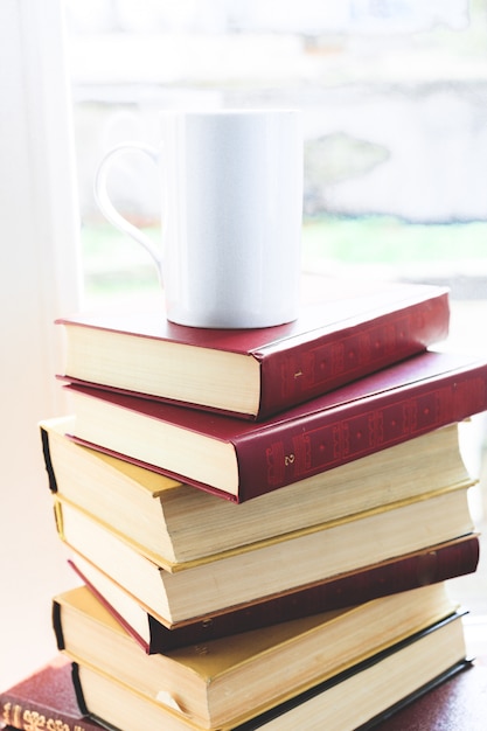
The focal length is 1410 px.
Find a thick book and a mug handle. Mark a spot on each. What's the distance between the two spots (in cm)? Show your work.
Thick book: pixel (255, 519), depth ≈ 67.8 cm
Mug handle: pixel (110, 206), depth ≈ 72.1 cm
Gap across the image ≈ 17.1 cm
Depth gap = 72.1 - 67.8 = 4.3 cm
Total distance = √(gap across the image² + depth gap²) = √(17.1² + 4.3²) = 17.6 cm
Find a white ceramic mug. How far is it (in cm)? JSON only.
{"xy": [225, 215], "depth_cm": 67.3}
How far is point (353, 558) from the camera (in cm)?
71.4
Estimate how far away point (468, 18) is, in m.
0.817
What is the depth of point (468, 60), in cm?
82.1
